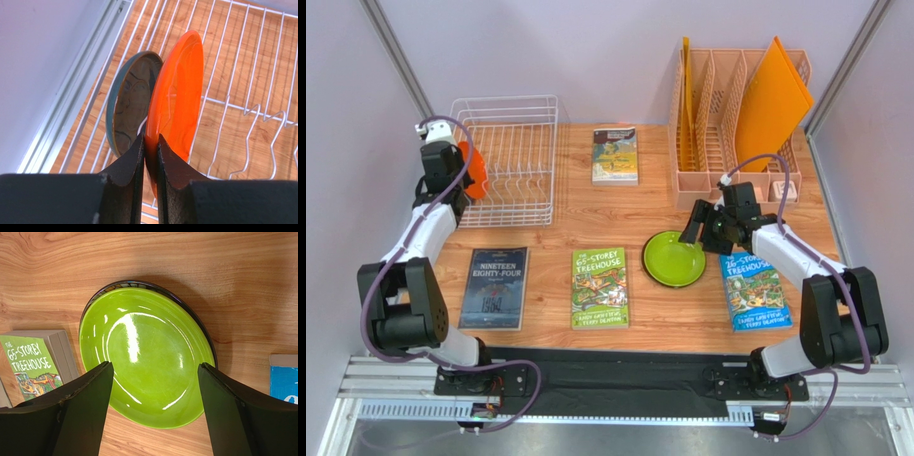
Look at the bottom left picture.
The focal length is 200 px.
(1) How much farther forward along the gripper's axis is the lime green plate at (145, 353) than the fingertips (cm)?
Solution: 4.1 cm.
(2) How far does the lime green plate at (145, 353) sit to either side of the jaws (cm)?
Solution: 0.9 cm left.
